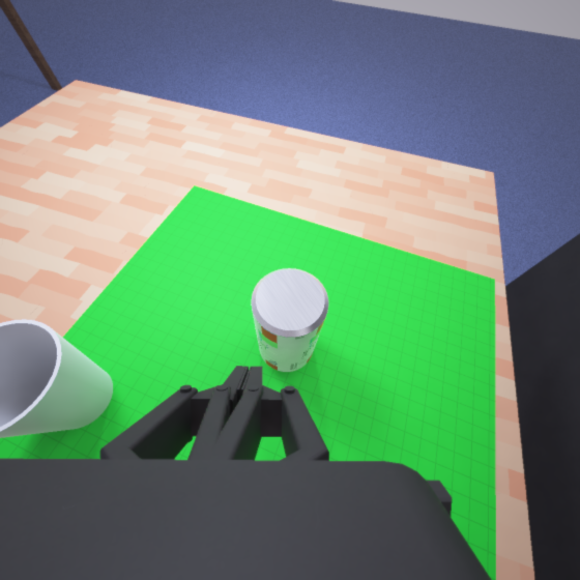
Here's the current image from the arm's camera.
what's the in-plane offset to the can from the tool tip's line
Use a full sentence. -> The sideways and vertical offset from the gripper's axis to the can is 2.1cm to the right and 2.1cm up.
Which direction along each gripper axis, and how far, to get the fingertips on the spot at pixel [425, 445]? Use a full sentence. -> In the tool frame, the spot at pixel [425, 445] is offset from the fingertips by 16.5cm to the right, 12.5cm down and 12.5cm forward.
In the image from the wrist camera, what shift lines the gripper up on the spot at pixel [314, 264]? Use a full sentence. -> The alignment correction needed for the spot at pixel [314, 264] in the end effector's frame is 6.0cm to the right and 6.5cm up.
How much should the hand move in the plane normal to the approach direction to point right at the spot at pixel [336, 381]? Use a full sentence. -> The sideways and vertical offset from the gripper's axis to the spot at pixel [336, 381] is 7.7cm to the right and 7.1cm down.
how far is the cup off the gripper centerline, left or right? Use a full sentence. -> Relative to the jaws, the side-to-side position of the cup is 23.1cm to the left.
